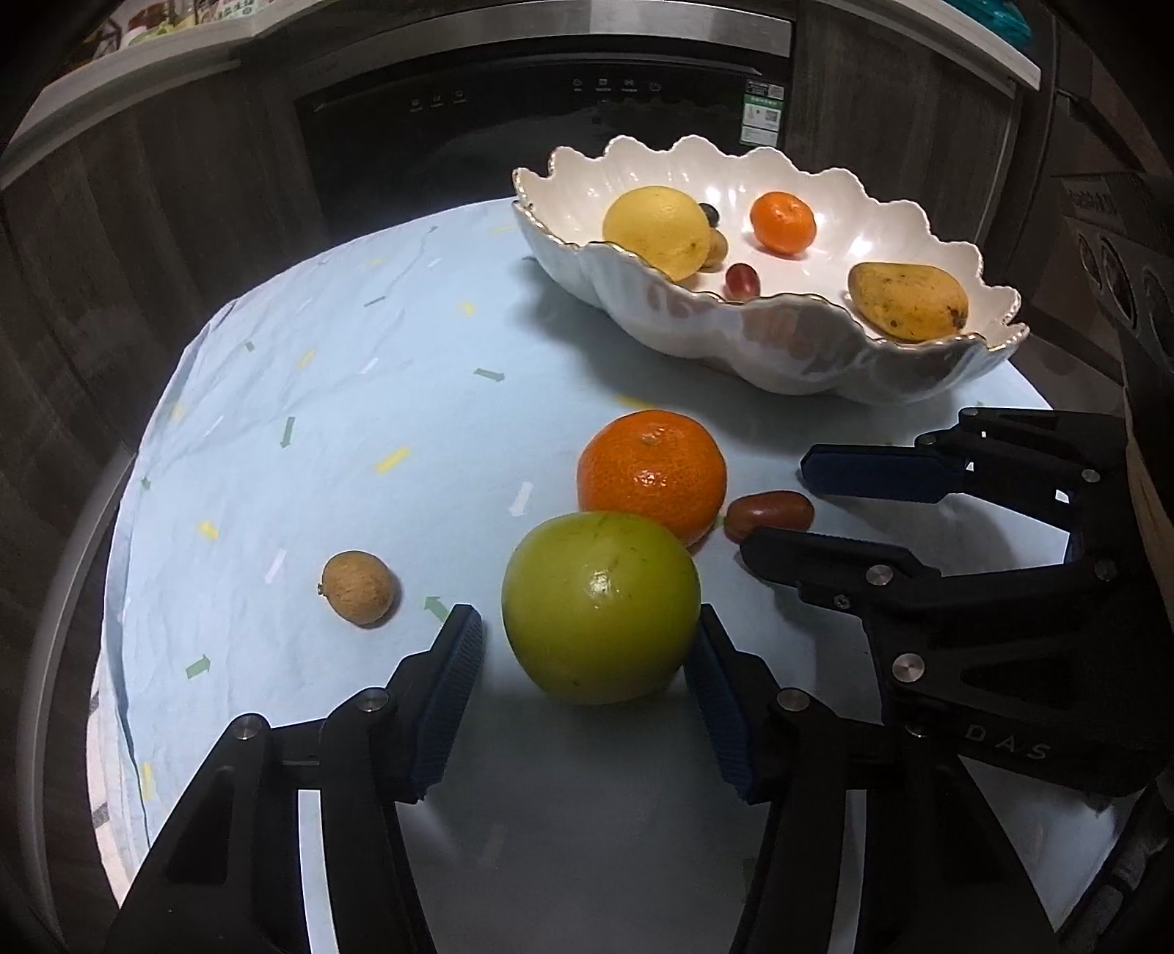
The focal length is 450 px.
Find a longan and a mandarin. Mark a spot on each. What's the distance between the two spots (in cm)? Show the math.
Longan: at (360, 588), depth ≈ 11.8 cm
Mandarin: at (651, 475), depth ≈ 12.2 cm
Gap in the image plane ≈ 8.9 cm
Depth gap = 12.2 − 11.8 = 0.4 cm
Distance = √(gap in the image plane² + depth gap²) = √(8.9² + 0.4²) = 8.9 cm
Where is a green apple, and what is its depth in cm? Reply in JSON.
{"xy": [599, 606], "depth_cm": 8.7}
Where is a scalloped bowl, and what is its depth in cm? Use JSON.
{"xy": [771, 346], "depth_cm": 12.7}
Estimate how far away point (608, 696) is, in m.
0.09
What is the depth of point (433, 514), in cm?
15.1
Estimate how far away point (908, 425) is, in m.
0.17
